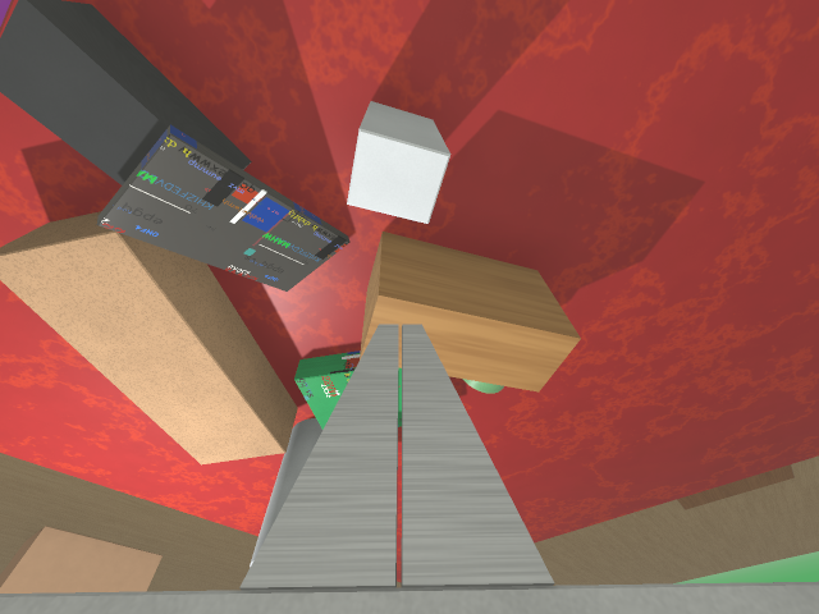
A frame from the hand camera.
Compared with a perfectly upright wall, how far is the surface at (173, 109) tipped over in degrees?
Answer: 0
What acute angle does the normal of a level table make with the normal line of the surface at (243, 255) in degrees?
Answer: 29
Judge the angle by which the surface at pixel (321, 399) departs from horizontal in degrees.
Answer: 0
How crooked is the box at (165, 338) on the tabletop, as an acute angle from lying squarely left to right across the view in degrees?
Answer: 79
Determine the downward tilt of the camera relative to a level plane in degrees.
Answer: 53
